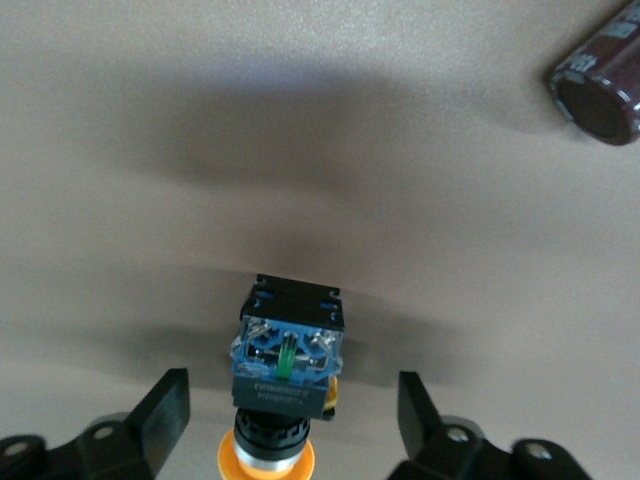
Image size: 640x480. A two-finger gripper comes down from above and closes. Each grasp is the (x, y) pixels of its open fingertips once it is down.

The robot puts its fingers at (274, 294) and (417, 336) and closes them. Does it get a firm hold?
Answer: No

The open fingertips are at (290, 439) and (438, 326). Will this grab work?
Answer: No

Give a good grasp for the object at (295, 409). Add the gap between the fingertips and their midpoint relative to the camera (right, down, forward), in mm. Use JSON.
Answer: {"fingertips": [[211, 323], [368, 349]], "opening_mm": 61, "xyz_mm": [-12, 37, 149]}

